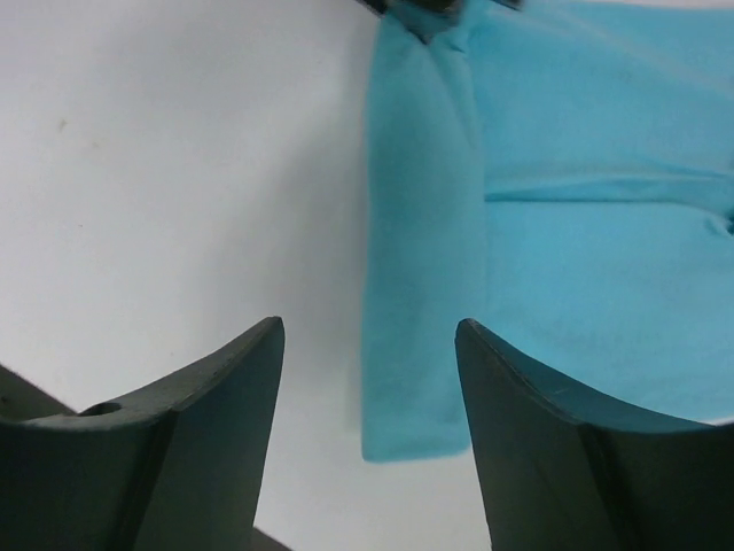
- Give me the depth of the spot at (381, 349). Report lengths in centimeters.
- 20.6 centimeters
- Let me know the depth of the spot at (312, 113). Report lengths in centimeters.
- 20.3 centimeters
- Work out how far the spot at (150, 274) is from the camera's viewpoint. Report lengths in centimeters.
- 19.5 centimeters
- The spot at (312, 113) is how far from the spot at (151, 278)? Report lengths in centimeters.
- 10.1 centimeters
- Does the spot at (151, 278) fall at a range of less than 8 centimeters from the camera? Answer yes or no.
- No
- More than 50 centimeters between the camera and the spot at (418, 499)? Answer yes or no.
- No
